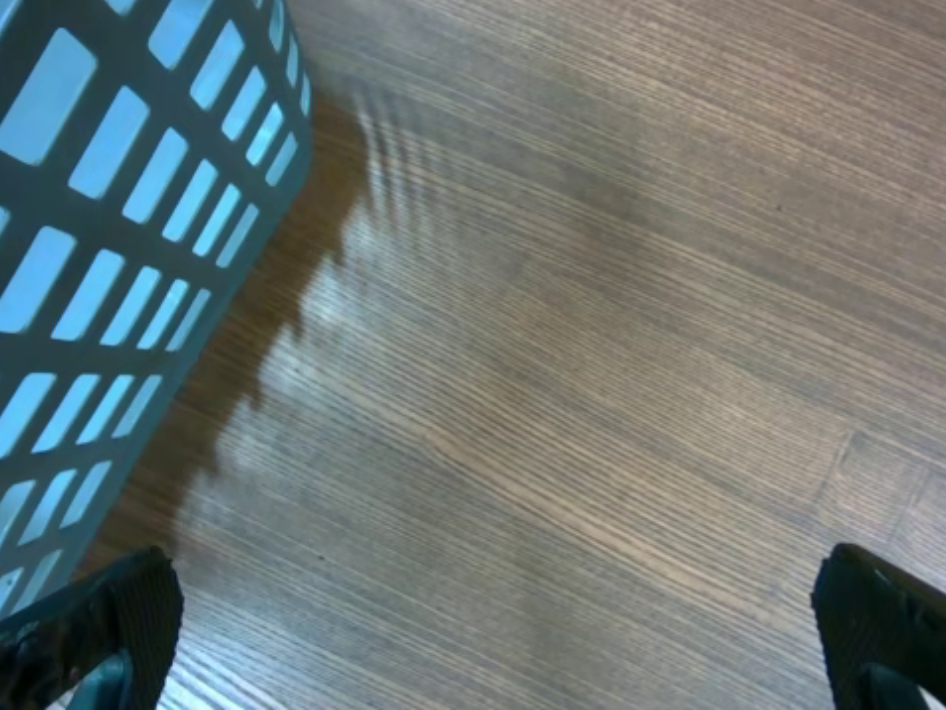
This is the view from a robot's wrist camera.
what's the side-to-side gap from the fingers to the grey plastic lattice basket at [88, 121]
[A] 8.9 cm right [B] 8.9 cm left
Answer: B
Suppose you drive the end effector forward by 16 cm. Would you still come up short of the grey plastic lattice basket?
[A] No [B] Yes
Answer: A
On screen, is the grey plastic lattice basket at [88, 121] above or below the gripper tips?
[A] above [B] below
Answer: A
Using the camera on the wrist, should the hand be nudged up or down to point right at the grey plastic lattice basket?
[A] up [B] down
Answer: A
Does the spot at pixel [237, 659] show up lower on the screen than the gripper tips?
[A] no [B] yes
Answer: B
